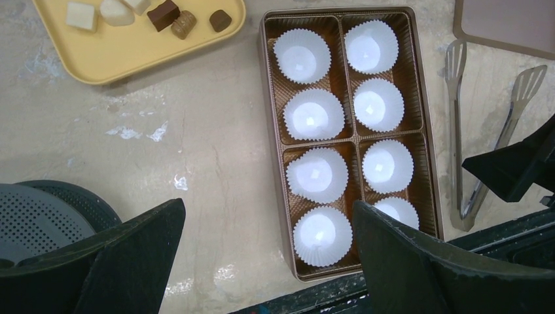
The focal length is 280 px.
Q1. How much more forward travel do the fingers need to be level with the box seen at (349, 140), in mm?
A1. 167 mm.

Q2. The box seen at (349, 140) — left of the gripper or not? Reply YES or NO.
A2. NO.

